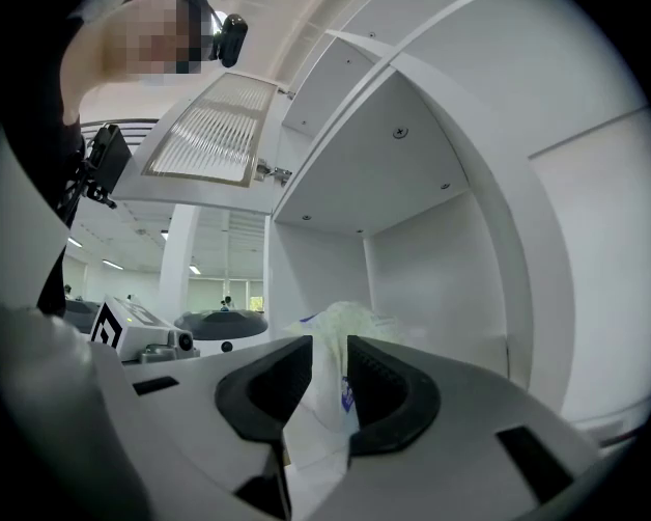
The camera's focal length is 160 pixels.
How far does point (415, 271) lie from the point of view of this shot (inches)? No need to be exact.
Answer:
The camera is 11 in from point (415, 271).
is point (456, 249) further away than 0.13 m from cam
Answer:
yes
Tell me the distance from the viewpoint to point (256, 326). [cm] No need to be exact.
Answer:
Depth: 74 cm.
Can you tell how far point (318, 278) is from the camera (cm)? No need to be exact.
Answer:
I'd say 28 cm.
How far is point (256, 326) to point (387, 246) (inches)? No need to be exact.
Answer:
I get 29 in.
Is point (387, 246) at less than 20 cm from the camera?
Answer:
no
